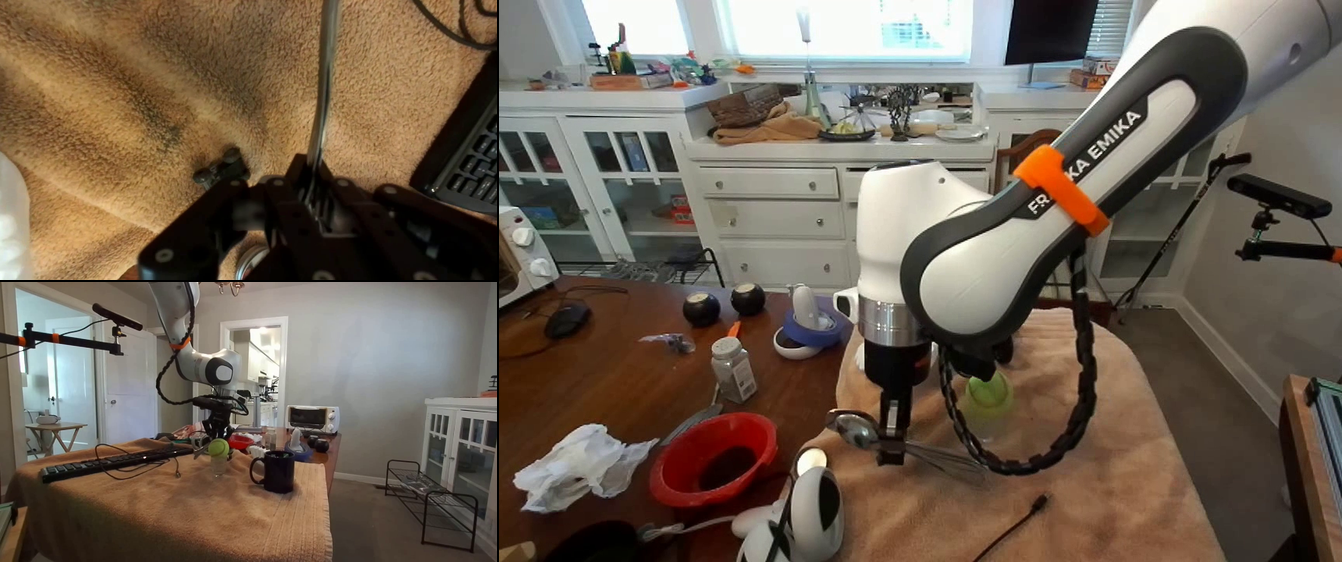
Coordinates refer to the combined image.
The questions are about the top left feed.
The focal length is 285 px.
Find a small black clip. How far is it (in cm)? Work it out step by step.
Location: (229, 164)
Edges: (195, 182), (244, 161)
Size in the image = sqrt((244 - 195)^2 + (182 - 161)^2) = 53 px
Actual size: about 4.0 cm
Depth = focal length * actual size / size in the image = 285 * 4.0 / 53 = 21.5 cm
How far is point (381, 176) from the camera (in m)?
0.254
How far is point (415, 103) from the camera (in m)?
0.235
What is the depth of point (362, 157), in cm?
24.2
